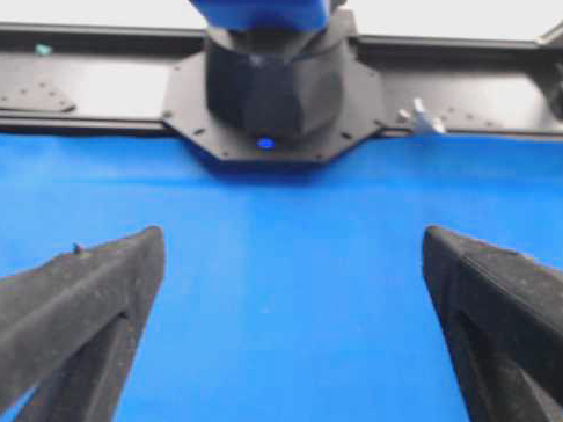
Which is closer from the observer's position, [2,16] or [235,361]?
[235,361]

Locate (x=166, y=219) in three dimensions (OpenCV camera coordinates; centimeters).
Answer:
(-9.0, 0.7, 57.6)

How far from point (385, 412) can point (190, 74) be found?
37.5 cm

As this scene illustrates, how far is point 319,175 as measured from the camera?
619 millimetres

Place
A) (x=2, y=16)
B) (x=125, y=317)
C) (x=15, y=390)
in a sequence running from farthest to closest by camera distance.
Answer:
(x=2, y=16) → (x=125, y=317) → (x=15, y=390)

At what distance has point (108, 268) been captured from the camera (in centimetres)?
13.1

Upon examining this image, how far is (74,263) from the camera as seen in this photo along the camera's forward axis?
0.431ft

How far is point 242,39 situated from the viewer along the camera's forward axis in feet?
1.965

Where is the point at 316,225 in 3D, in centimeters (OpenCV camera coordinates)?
(2.8, 1.1, 57.8)

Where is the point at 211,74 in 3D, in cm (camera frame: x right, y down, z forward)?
(-5.9, -11.5, 62.6)

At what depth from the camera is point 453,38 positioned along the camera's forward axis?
78.3cm

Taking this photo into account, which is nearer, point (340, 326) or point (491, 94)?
point (340, 326)

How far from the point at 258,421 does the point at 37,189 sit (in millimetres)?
279

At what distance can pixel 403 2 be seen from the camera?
878 millimetres

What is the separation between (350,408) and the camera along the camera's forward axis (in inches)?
17.93

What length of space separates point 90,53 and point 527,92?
1.468ft

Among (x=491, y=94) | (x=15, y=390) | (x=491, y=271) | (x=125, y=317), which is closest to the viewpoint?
(x=15, y=390)

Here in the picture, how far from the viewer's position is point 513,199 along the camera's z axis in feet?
2.004

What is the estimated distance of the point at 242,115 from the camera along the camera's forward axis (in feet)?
2.041

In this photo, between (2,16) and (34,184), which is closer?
(34,184)

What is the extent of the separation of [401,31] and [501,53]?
4.40 inches

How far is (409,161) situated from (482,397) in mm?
513

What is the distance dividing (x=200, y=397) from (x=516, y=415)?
1.156 ft
